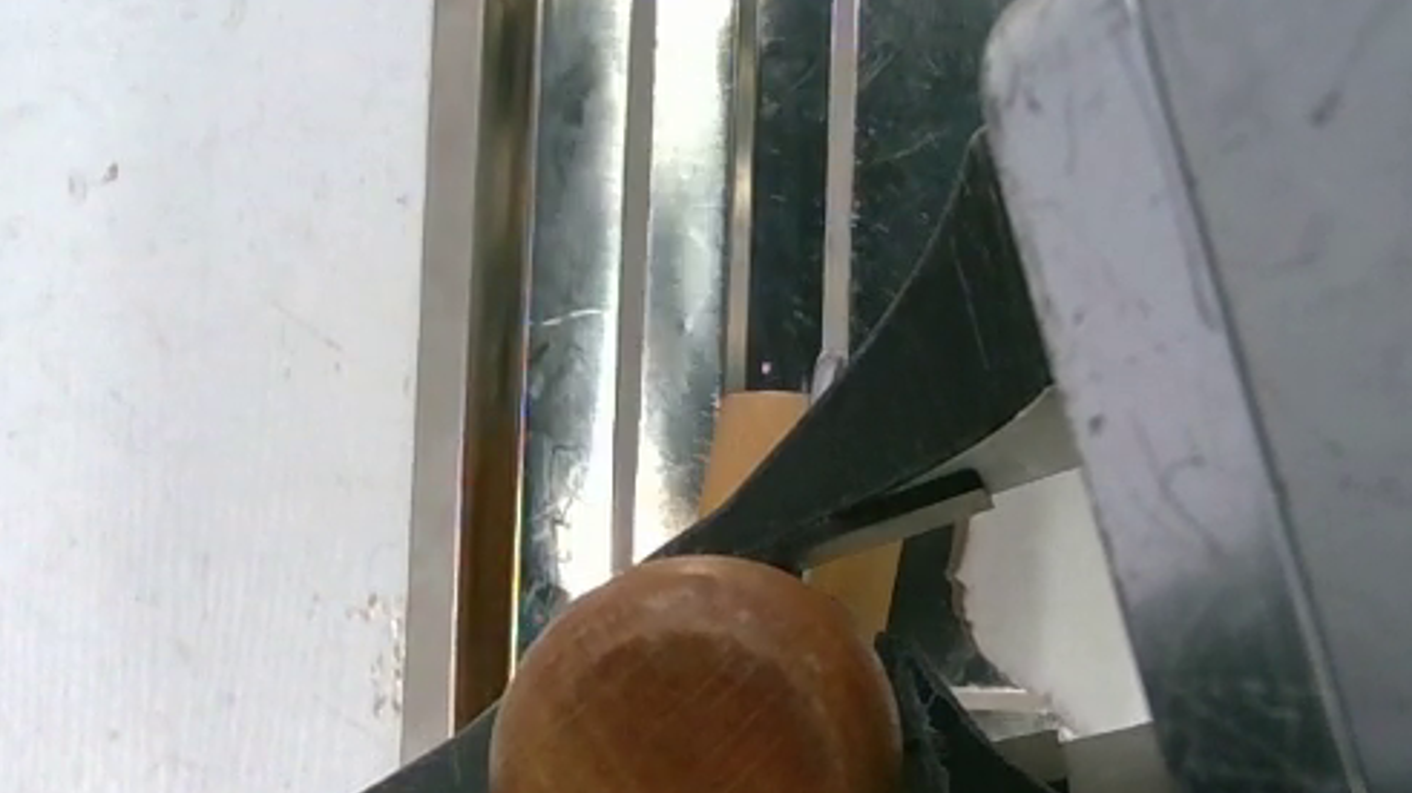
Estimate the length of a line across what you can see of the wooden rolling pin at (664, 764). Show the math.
Physical span ~ 3.1 cm
Endpoints: (492, 770), (897, 758)
Span in the image = sqrt((897 - 492)**2 + (770 - 758)**2) = 405 px
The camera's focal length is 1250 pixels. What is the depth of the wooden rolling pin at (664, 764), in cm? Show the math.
Distance = focal length * physical span / span in the image = 1250 * 3.1 / 405 = 9.6 cm
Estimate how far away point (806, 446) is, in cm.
14.6
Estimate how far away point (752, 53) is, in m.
0.27
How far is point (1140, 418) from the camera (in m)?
0.07
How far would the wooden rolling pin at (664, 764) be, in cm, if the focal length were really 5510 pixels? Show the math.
Distance = focal length * physical span / span in the image = 5510 * 3.1 / 405 = 42.2 cm
